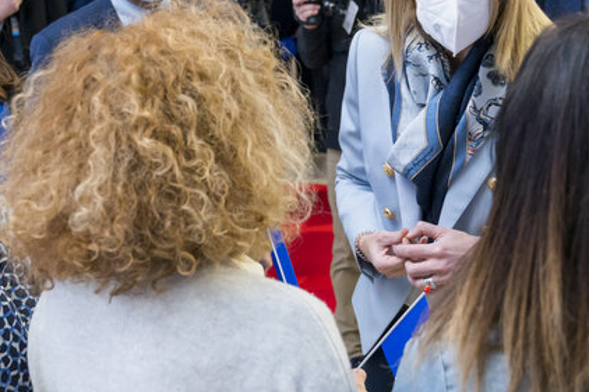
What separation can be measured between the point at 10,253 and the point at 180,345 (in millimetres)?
344

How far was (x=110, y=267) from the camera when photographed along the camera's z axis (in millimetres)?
1010

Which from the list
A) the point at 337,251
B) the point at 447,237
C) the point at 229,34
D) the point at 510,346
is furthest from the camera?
the point at 337,251

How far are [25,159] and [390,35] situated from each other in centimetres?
107

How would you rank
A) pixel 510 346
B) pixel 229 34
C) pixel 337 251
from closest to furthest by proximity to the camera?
pixel 510 346 → pixel 229 34 → pixel 337 251

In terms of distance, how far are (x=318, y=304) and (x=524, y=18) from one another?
973 mm

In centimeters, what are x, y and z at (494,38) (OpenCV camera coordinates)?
(40, -31, 180)

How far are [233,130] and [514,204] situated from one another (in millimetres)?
328

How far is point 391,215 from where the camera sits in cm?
191

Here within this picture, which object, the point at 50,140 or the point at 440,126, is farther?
the point at 440,126

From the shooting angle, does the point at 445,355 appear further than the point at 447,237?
No

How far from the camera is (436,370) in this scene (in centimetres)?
99

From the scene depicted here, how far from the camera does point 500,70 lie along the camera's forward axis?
69.5 inches

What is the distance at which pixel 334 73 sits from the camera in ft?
12.4

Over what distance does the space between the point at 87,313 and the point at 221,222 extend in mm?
205

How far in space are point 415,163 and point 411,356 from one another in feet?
2.65

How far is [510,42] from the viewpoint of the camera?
1.77 metres

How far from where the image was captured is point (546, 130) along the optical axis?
0.90 m

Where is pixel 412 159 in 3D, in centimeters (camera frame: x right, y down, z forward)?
(23, -7, 180)

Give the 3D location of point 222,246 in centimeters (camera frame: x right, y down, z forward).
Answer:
(-8, 6, 103)

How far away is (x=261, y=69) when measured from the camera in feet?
3.69

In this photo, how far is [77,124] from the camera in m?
1.02
